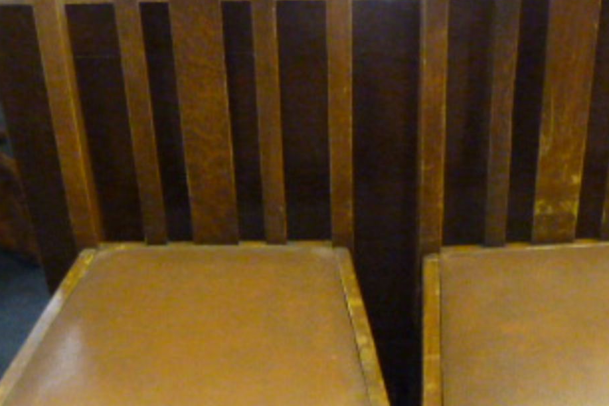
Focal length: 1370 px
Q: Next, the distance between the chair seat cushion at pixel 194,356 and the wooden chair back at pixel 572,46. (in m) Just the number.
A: 0.64
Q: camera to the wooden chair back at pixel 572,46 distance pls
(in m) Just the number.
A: 1.82
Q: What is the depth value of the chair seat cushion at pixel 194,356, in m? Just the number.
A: 1.70
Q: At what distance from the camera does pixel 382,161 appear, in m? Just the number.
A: 2.06
